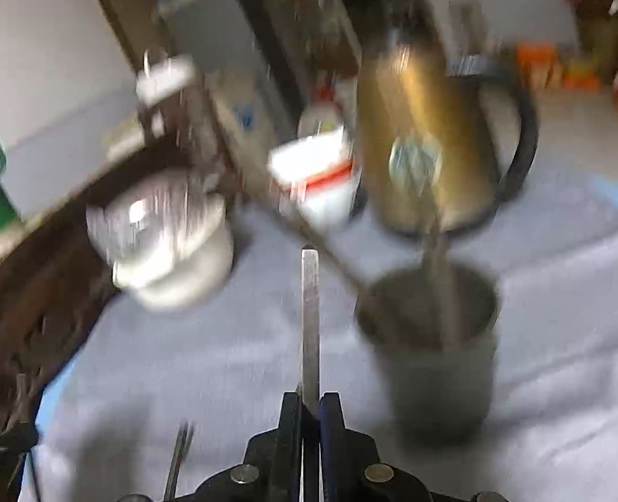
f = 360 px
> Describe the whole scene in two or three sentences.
A blurry, tilted view shows a table covered with a greyish cloth, with a black gripper at the bottom edge. On the table are a dark grey cup with long items standing in it, a gold jug with a black handle, a white bowl with something clear on top, and a white and red container. A dark wooden edge runs along the left side, and there is clutter in the background.
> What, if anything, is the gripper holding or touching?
The gripper is holding a thin, flat, silver-coloured strip that looks like a utensil handle.
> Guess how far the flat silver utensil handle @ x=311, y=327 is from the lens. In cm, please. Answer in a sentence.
I'd estimate 13.5 centimetres.
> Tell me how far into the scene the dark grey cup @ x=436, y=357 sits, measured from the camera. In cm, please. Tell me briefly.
Approximately 15.4 centimetres.
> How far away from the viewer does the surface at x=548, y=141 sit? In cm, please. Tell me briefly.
Approximately 187.5 centimetres.
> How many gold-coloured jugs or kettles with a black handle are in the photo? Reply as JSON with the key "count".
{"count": 1}
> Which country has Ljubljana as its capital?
Slovenia
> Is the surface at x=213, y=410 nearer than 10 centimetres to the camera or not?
no
